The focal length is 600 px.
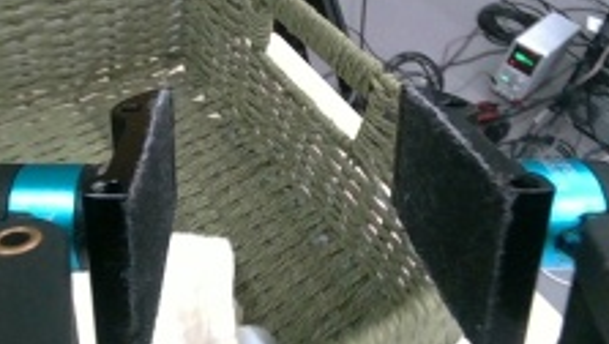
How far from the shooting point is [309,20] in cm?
27.7

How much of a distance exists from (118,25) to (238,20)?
0.270 ft

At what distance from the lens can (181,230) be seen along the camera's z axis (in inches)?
12.59

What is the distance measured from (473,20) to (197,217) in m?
1.624

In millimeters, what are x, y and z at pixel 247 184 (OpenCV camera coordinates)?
(-35, 7, 350)

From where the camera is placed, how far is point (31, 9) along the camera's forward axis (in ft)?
0.993

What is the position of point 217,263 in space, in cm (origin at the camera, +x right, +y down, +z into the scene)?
(-4.0, 4.1, 26.9)

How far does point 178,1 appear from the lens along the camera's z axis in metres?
0.369

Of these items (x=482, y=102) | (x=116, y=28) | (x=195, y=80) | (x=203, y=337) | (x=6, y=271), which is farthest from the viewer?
(x=482, y=102)

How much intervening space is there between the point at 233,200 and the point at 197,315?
0.094m

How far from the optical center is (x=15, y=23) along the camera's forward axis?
30.4cm

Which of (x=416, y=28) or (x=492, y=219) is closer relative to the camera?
(x=492, y=219)

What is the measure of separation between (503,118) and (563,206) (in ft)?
4.741

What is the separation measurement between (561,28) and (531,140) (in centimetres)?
31.2

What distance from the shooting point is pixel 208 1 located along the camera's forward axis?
347mm

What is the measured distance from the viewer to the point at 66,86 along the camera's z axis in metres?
0.362

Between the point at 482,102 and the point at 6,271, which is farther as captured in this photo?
the point at 482,102

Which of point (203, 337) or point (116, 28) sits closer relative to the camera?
point (203, 337)

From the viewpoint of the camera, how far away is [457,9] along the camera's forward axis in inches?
71.51

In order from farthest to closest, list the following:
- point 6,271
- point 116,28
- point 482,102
1. point 482,102
2. point 116,28
3. point 6,271

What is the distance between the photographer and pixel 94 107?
366 millimetres

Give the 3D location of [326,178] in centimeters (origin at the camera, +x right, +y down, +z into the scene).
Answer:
(1.0, 0.3, 31.8)

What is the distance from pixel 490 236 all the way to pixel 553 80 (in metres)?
1.559
